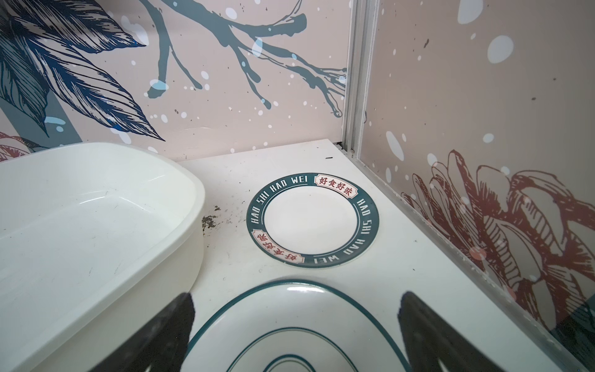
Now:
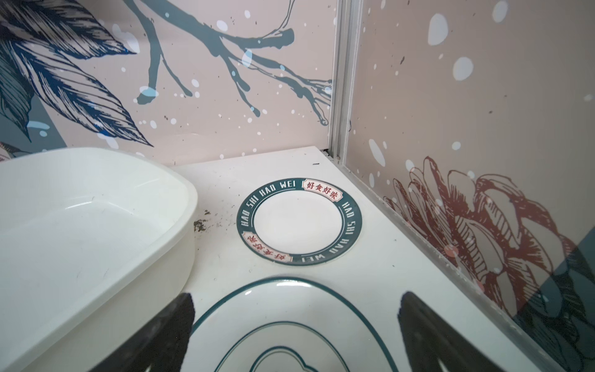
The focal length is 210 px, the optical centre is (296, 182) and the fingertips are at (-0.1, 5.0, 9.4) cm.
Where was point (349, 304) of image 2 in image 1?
[363, 310]
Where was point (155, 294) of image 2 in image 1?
[162, 296]
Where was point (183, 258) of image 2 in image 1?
[192, 255]
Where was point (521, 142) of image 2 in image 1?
[569, 135]
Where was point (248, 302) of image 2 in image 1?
[258, 305]
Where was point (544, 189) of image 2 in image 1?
out of view
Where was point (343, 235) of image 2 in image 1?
[359, 235]
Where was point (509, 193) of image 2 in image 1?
[553, 192]
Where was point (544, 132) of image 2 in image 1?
out of view
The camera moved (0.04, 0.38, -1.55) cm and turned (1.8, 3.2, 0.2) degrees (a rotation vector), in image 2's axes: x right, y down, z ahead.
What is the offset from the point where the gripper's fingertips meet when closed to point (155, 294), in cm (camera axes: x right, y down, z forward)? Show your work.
In image 1: (162, 296)
Lens distortion: small
Corrected for the turn = (162, 296) rotated by (-1.8, -3.2, -0.2) degrees = (143, 310)
Disparity in y = 310 - 294 = 16 px
Pixels from centre = 310 - 182 = 128 px
Depth = (focal length * move down - pixels from centre * move ahead) / disparity = (210 * 0.38 - 128 * (-1.55)) / 16 = (79.8 - (-198.4)) / 16 = 278.2 / 16 = 17.4 cm
Right of the camera ~ -11.7 cm
Down from the camera ~ 8.7 cm
From the fingertips = (right, down, depth) - fingertips = (-11.7, 8.7, 17.4) - (-0.1, 5.0, 9.4) = (-11.6, 3.7, 8.0) cm
Would closing now pinch that exact spot? no
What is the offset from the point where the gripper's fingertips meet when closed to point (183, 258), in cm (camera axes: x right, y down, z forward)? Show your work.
In image 1: (192, 255)
Lens distortion: small
Corrected for the turn = (192, 255) rotated by (-1.8, -3.2, -0.2) degrees = (176, 265)
Disparity in x = 176 - 183 = -7 px, too small to triangulate
Depth ~ 20.3 cm
Right of the camera ~ -10.9 cm
Down from the camera ~ 6.8 cm
From the fingertips = (right, down, depth) - fingertips = (-10.9, 6.8, 20.3) - (-0.1, 5.0, 9.4) = (-10.8, 1.8, 10.9) cm
Would closing now pinch that exact spot? no
